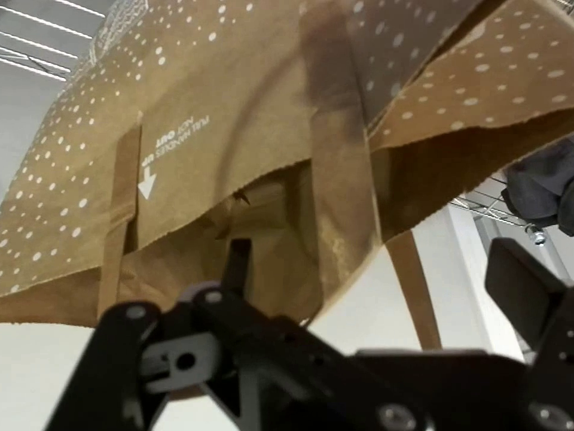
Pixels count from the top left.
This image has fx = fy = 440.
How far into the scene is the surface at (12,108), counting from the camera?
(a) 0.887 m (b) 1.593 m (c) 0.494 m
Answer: a
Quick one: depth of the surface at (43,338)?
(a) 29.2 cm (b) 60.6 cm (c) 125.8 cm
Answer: b
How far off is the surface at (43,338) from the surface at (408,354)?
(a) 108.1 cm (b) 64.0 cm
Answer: b
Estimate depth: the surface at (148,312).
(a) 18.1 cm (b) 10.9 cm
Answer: b
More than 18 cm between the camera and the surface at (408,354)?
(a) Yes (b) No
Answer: b
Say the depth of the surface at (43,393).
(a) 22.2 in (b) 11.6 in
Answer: a
